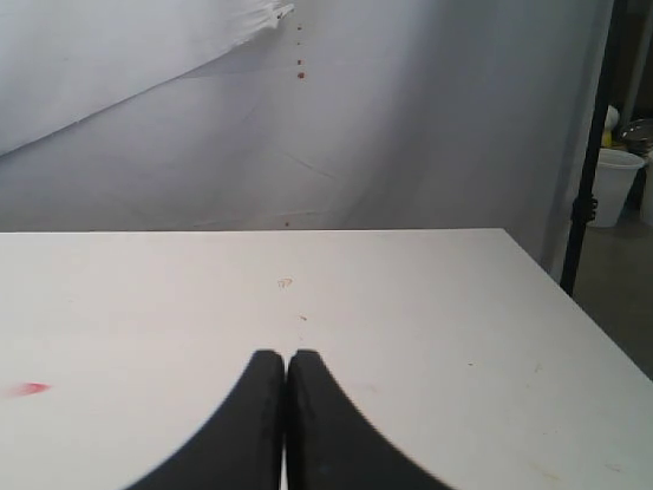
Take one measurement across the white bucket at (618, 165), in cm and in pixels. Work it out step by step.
Physical size ≈ 36.2 cm
Edge pixels: (608, 225), (623, 151)
Apparent size = √((623 - 608)² + (225 - 151)²) = 76 px
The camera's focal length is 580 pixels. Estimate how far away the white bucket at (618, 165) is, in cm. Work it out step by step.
Distance from the camera = focal length × physical size / apparent size = 580 × 36.2 / 76 = 276.3 cm
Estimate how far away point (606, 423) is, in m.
0.416
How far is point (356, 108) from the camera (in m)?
0.939
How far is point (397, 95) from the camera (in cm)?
93.5
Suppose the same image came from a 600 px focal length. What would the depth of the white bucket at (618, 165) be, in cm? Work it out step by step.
Distance from the camera = focal length × physical size / apparent size = 600 × 36.2 / 76 = 285.8 cm
